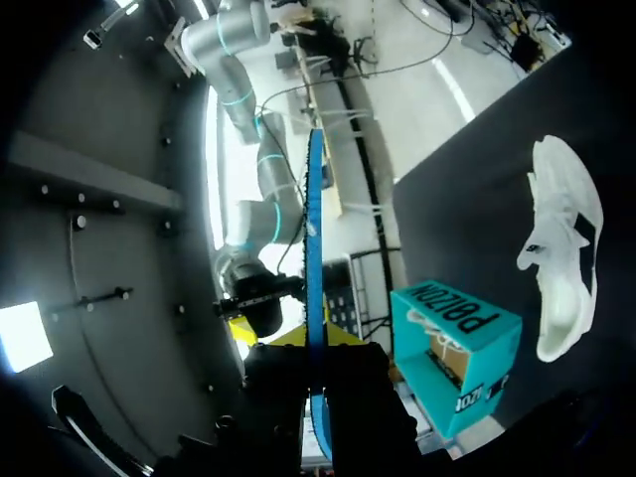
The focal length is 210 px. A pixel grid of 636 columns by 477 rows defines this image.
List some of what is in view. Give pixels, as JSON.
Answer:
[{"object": "insole", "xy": [314, 238]}, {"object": "white shoe", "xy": [561, 248]}]

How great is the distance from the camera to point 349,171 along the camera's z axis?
10.520 ft

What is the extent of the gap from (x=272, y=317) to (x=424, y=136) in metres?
1.94

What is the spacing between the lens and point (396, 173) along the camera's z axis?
237.0cm

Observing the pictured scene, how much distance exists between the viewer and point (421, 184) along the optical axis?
0.59 meters

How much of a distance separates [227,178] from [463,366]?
139.92 inches

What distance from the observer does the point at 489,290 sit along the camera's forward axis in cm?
35.2

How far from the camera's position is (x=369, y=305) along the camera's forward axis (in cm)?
314.7

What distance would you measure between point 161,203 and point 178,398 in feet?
8.54

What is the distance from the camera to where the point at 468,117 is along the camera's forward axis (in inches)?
36.79

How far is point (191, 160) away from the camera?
8.984ft

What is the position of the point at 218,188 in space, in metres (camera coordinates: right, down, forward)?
(-1.614, -0.898, 2.995)

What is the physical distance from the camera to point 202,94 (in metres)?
2.71

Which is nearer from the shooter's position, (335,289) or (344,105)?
(335,289)

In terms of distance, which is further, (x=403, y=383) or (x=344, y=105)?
(x=344, y=105)

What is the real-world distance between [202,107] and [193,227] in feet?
7.19

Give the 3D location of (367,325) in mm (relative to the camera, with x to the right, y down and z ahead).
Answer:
(768, 1300, 3134)
